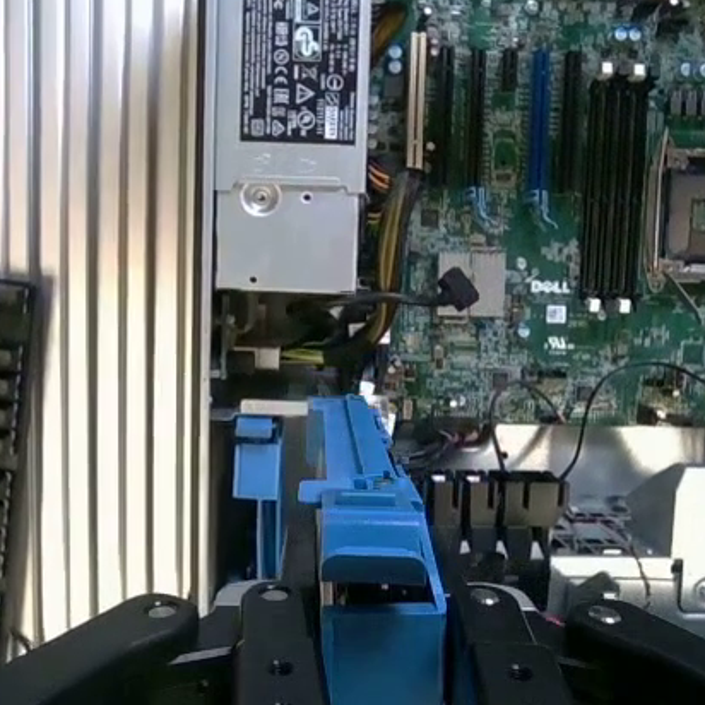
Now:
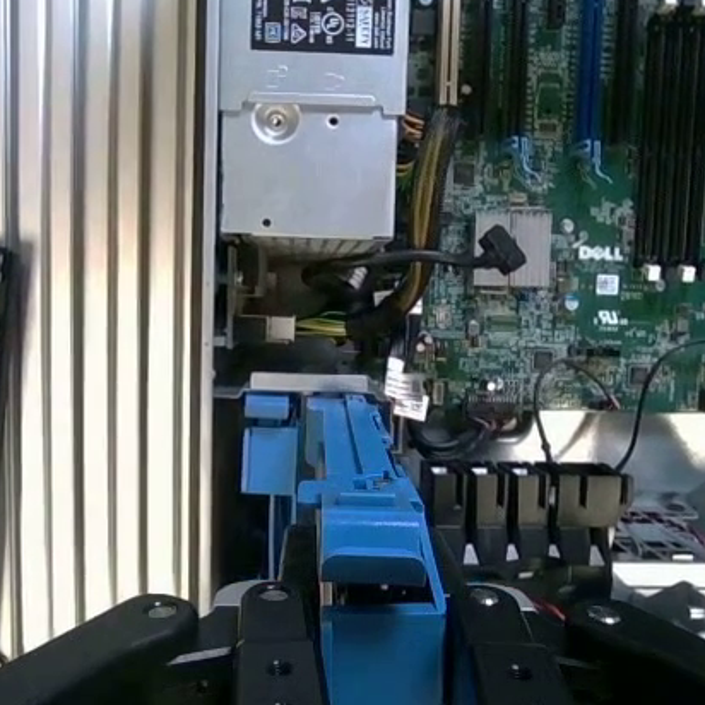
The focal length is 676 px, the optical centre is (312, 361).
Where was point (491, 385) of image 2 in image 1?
[454, 402]
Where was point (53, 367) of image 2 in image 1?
[71, 385]
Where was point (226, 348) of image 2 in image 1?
[221, 379]
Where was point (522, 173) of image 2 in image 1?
[480, 218]
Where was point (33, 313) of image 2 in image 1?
[53, 339]
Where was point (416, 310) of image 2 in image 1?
[385, 340]
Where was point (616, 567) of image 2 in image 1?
[555, 560]
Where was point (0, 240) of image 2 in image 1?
[24, 276]
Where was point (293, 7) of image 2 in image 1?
[274, 107]
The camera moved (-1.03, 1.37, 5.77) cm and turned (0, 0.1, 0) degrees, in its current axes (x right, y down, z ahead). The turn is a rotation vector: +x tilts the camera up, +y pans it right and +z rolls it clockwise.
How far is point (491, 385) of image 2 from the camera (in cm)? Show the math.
In image 1: (454, 402)
Lens distortion: small
Without the rotation = (454, 402) rotated by (0, -0.1, 0) degrees = (453, 402)
Disparity in x = 453 − 491 = -38 px
Pixels from centre = 453 − 312 = 141 px
Depth = (focal length × move right − pixels from centre × move ahead) / disparity = (676 × (-1.03) − 141 × 5.77) / (-38) = (-696.28 − 813.57) / (-38) = -1509.85 / (-38) = 39.7 cm
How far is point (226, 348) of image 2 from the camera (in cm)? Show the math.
In image 1: (221, 379)
Lens distortion: small
Without the rotation = (221, 379) rotated by (0, -0.1, 0) degrees = (220, 379)
Disparity in y = 379 − 348 = 31 px
Pixels from centre = 379 − 361 = 18 px
Depth = (focal length × move down − pixels from centre × move ahead) / disparity = (676 × 1.37 − 18 × 5.77) / 31 = (926.12 − 103.86) / 31 = 822.26 / 31 = 26.5 cm
